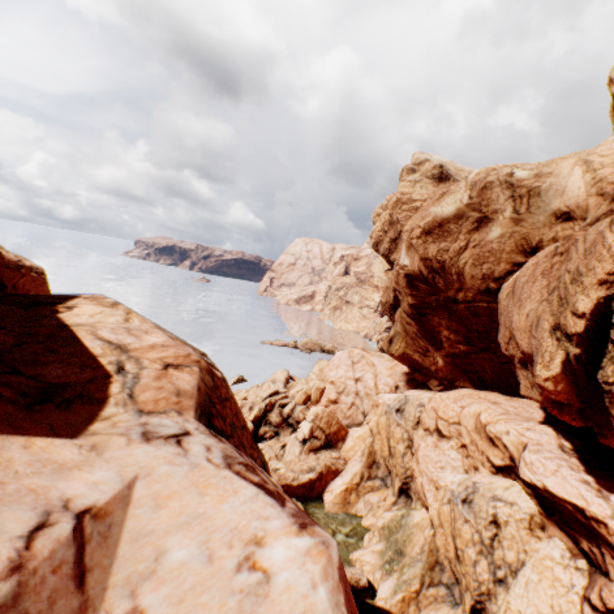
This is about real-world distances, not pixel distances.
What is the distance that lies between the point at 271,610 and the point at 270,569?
70cm

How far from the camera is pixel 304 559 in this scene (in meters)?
8.58

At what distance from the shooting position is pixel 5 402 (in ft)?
31.1

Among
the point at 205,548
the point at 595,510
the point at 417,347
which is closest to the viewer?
the point at 205,548

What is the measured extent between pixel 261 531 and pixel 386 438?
25238 millimetres

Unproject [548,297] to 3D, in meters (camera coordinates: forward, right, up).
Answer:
(16.53, 9.80, 0.36)

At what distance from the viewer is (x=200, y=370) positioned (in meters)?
13.7

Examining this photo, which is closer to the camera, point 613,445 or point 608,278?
point 608,278

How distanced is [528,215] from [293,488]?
25023mm

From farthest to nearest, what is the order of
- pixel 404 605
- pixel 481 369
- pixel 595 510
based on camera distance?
pixel 481 369 → pixel 404 605 → pixel 595 510

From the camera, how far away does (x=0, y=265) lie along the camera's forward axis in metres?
22.0

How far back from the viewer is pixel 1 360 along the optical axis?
10.6m

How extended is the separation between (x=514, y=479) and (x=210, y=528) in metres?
17.3

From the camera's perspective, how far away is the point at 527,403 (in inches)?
979

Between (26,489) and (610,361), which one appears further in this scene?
(610,361)

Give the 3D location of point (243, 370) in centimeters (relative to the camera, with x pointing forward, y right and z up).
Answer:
(6590, -983, -998)

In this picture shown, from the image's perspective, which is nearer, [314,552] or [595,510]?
[314,552]

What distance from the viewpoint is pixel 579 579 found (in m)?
16.8

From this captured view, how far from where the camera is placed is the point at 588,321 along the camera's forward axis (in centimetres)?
1365

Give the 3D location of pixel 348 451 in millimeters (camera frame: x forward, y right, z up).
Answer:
(35789, 3639, -12335)

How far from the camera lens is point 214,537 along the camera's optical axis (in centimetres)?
848

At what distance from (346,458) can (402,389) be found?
7653 mm

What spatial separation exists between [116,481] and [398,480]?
25557 mm
